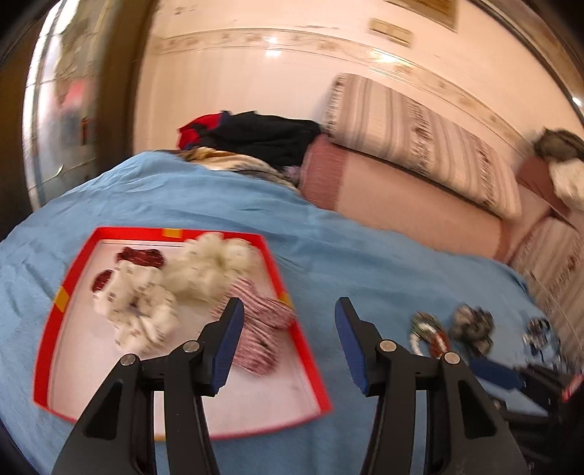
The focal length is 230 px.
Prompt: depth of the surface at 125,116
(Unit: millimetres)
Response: Maybe 689 mm.

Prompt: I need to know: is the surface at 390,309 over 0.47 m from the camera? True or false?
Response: false

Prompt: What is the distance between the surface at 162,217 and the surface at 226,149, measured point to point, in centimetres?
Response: That's roughly 36.8 cm.

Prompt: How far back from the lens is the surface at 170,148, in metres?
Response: Roughly 0.899 m from the viewpoint.

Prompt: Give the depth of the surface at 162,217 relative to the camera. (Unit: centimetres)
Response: Close to 35.4 cm.

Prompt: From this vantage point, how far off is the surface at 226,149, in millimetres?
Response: Roughly 628 mm.

